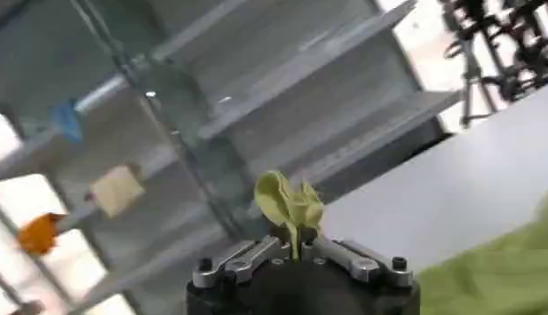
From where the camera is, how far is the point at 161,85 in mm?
1299

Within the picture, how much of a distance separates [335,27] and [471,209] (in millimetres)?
1137

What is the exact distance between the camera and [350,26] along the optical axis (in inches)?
52.26

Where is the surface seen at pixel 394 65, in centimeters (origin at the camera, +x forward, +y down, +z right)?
(131.2, -41.5, 54.3)

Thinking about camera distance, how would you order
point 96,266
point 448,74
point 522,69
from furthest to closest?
point 96,266
point 448,74
point 522,69

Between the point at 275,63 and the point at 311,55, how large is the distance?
170mm

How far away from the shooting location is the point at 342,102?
136.4 centimetres

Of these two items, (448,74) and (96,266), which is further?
(96,266)

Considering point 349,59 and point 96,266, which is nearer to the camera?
point 349,59

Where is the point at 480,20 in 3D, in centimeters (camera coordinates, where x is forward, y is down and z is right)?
(119.0, -55.9, 84.2)

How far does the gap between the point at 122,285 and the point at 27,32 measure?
4.141 ft

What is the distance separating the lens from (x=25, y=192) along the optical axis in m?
1.58

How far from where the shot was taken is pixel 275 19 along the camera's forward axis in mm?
1341

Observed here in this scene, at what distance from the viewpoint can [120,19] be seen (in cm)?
129.1

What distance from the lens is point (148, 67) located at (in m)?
1.27

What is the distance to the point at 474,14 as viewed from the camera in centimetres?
117.5

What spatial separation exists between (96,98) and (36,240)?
2.739 feet

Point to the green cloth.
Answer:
[290,207]
